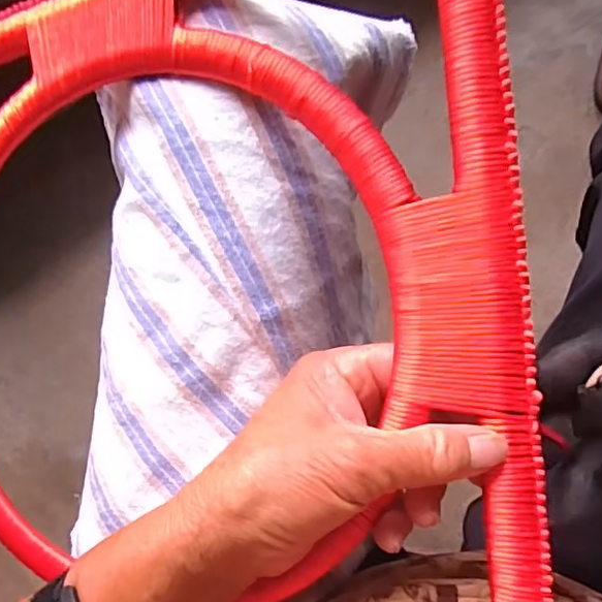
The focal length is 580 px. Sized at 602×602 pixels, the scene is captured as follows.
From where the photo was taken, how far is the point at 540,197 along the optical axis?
29.76 inches

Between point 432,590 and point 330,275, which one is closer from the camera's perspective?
point 432,590

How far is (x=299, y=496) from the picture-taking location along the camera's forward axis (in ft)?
0.661

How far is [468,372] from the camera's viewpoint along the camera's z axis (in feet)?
0.764

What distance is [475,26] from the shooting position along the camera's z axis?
9.77 inches

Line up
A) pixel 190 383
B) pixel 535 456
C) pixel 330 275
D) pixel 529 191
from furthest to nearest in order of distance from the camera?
pixel 529 191 > pixel 330 275 > pixel 190 383 > pixel 535 456

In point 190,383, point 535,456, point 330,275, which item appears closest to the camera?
point 535,456

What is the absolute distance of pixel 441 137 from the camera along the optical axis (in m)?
0.765

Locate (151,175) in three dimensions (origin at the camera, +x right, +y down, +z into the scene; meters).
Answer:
(-0.070, -0.056, 0.274)

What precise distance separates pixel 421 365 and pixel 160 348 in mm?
115

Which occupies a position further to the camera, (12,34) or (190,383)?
(12,34)

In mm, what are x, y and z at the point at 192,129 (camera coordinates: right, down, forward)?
(-50, -74, 270)

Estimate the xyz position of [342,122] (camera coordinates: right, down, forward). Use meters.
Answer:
(0.015, -0.070, 0.253)

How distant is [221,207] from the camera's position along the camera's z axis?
0.266 meters

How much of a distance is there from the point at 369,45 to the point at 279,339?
15.4 centimetres

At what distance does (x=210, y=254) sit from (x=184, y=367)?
52 millimetres

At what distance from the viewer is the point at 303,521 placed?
0.661 feet

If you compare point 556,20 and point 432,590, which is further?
point 556,20

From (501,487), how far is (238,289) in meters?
0.138

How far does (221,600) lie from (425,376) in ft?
0.404

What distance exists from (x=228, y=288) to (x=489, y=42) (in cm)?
13.7

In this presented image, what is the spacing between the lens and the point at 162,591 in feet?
0.661

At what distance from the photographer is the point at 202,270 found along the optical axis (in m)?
0.262
